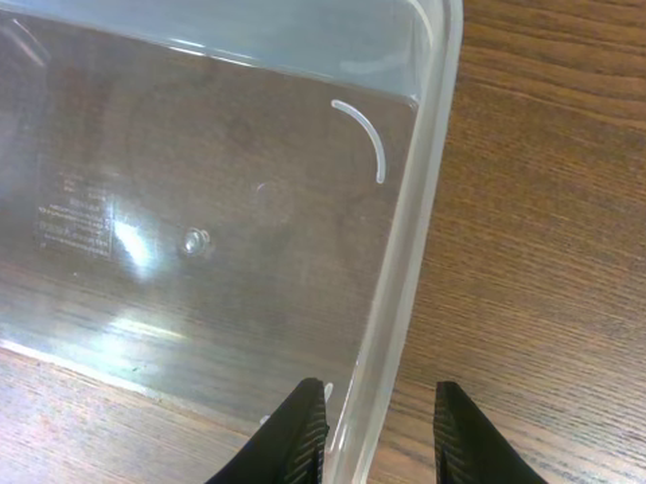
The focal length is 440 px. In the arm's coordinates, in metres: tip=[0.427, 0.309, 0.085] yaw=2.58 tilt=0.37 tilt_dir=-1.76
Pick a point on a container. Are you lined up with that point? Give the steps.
Container: pixel (197, 141)
Where the gripper would land: (405, 305)
Error right in the image ≈ -0.093 m
Error up in the image ≈ 0.070 m
Image right, in the arm's axes = (cos(yaw), sin(yaw)) = (cos(2.58), sin(2.58)) = (-0.846, 0.533)
Image up, in the arm's axes = (-sin(yaw), cos(yaw)) = (-0.533, -0.846)
Move = error right × image right + error up × image up = -0.093 × (-0.846, 0.533) + 0.070 × (-0.533, -0.846) = (0.041, -0.109) m
Target = tip + move = (0.427, 0.309) + (0.041, -0.109) = (0.468, 0.200) m
Length of the move = √(0.041² + (-0.109)²) = 0.116 m
Lined up (within 0.02 m)? 0.116 ≥ 0.02, so no
